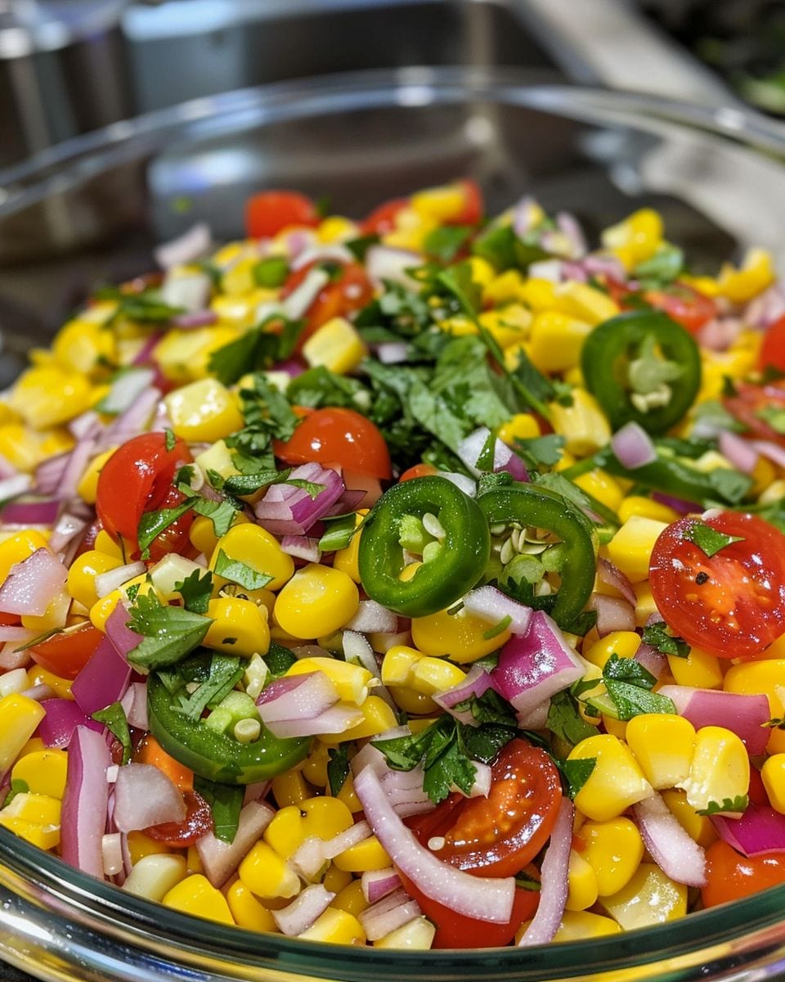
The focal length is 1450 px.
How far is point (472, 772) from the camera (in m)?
0.18
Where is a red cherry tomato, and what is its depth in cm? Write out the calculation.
Location: (497, 815)
Endpoints: (441, 858), (556, 770)
Apparent size = √((556 − 441)² + (858 − 770)²) = 145 px
Actual size ≈ 1.8 cm
Depth = focal length × actual size / apparent size = 1450 × 1.8 / 145 = 18.0 cm
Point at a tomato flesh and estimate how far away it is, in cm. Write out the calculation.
Location: (338, 443)
Endpoints: (275, 441), (388, 451)
Apparent size = √((388 − 275)² + (451 − 441)²) = 113 px
Actual size ≈ 1.6 cm
Depth = focal length × actual size / apparent size = 1450 × 1.6 / 113 = 20.5 cm
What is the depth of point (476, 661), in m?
0.18
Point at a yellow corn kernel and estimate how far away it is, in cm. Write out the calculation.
Location: (455, 635)
Endpoints: (411, 630), (505, 641)
Apparent size = √((505 − 411)² + (641 − 630)²) = 95 px
Actual size ≈ 1.2 cm
Depth = focal length × actual size / apparent size = 1450 × 1.2 / 95 = 18.3 cm
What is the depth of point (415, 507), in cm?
18.4
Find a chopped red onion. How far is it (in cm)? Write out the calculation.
Location: (427, 865)
Endpoints: (354, 790), (505, 922)
Apparent size = √((505 − 354)² + (922 − 790)²) = 201 px
Actual size ≈ 2.3 cm
Depth = focal length × actual size / apparent size = 1450 × 2.3 / 201 = 16.6 cm
